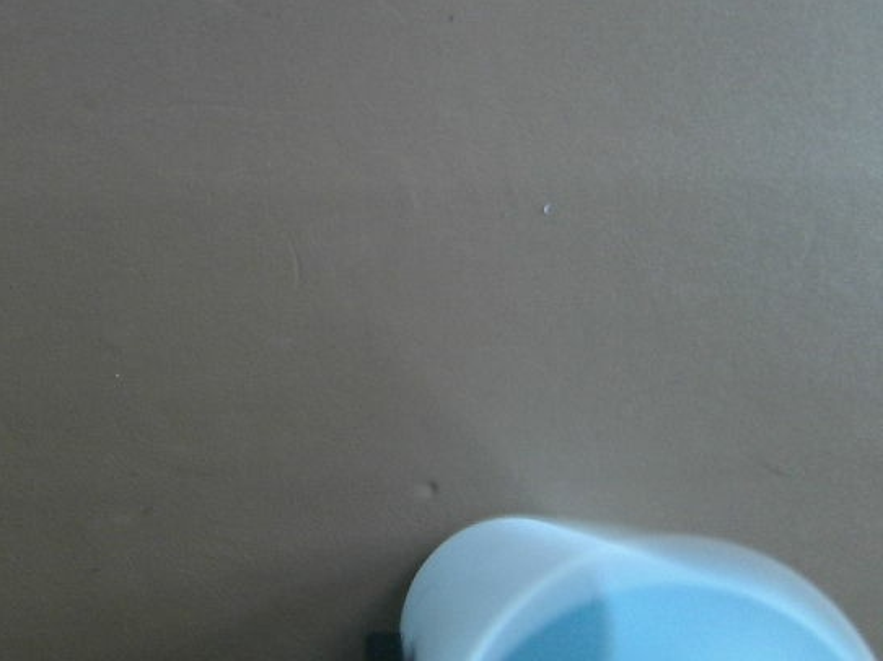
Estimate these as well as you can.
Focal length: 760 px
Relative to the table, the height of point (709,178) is 0 in.
